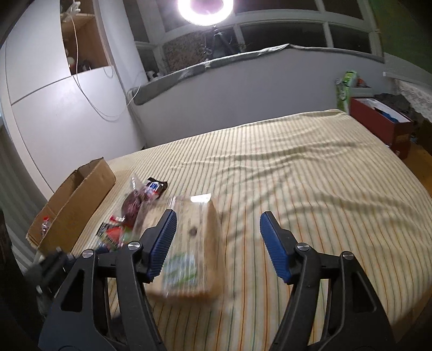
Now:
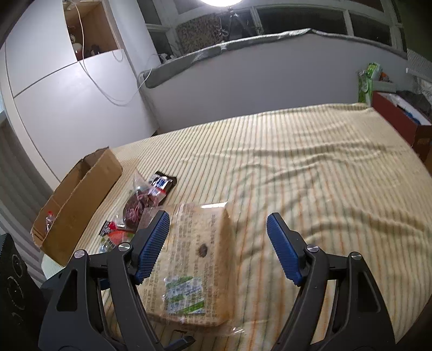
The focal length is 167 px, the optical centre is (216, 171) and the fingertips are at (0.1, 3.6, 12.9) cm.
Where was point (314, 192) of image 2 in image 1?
[287, 184]
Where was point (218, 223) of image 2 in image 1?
[205, 210]
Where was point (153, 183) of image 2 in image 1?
[147, 186]
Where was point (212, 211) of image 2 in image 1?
[200, 201]
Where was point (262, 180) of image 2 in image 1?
[242, 179]
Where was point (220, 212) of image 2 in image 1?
[207, 201]
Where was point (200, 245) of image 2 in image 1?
[191, 226]
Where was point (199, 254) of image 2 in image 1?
[190, 234]
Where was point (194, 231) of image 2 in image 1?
[186, 216]
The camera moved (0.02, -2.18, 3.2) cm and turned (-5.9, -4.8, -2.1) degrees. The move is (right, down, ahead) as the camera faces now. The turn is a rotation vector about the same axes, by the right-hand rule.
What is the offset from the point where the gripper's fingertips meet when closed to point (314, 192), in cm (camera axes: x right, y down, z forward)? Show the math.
In image 1: (287, 184)
Lens distortion: too large to triangulate
Depth ≈ 15.2 cm
Right of the camera ≈ 10.2 cm
Down from the camera ≈ 2.3 cm
From the fingertips = (right, down, depth) - fingertips = (10.2, 2.3, 15.2) - (0.1, 3.6, 12.9) = (10.1, -1.3, 2.3) cm
Between the fingers? no
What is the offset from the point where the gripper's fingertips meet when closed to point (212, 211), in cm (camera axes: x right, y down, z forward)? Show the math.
In image 1: (200, 201)
Lens distortion: small
Corrected for the turn = (200, 201) rotated by (5.9, 4.8, 2.1) degrees = (213, 183)
Disparity in y = 183 - 211 = -28 px
Pixels from centre = 183 - 171 = 12 px
Depth = (focal length × move down - pixels from centre × move ahead) / disparity = (167 × (-2.18) - 12 × 3.2) / (-28) = (-364.06 - 38.4) / (-28) = -402.46 / (-28) = 14.4 cm
Right of the camera ≈ -0.4 cm
Down from the camera ≈ 3.6 cm
From the fingertips = (right, down, depth) - fingertips = (-0.4, 3.6, 14.4) - (0.1, 3.6, 12.9) = (-0.5, 0.0, 1.5) cm
Between the fingers? maybe
